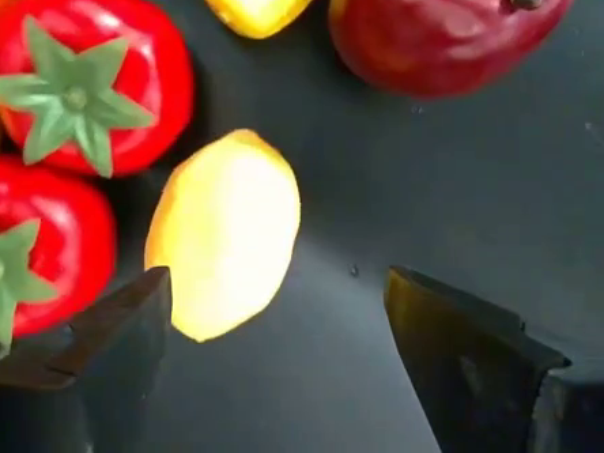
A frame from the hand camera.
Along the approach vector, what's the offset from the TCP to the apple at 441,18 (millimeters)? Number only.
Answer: 49
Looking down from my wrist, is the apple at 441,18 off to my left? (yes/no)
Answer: no
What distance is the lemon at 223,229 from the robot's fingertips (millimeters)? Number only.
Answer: 57
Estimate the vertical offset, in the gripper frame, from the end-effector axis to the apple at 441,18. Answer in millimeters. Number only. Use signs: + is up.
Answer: 63
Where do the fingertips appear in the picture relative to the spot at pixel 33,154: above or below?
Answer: below
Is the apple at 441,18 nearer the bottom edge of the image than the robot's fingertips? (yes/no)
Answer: no
